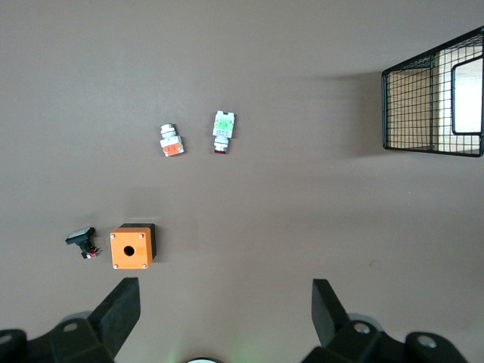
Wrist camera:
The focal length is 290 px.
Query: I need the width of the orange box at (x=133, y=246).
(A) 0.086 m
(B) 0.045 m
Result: (A)
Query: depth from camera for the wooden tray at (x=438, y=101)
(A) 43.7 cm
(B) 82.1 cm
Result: (A)
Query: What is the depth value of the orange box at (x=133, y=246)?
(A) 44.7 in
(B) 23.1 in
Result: (B)
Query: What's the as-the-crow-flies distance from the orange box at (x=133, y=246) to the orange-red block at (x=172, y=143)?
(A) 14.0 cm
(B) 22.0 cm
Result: (B)
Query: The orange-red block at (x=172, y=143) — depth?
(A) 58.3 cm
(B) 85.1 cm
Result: (A)
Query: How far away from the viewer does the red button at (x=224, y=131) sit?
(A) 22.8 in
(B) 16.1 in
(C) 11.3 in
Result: (A)
